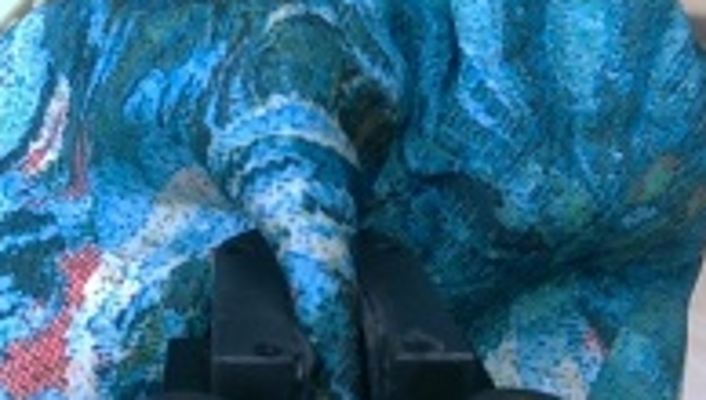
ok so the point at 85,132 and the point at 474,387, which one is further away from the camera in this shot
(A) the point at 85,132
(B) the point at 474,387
(A) the point at 85,132

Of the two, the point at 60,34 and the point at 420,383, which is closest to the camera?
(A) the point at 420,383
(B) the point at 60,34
(A) the point at 420,383

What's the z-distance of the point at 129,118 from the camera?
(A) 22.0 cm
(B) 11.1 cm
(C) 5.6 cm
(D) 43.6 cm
(B) 11.1 cm

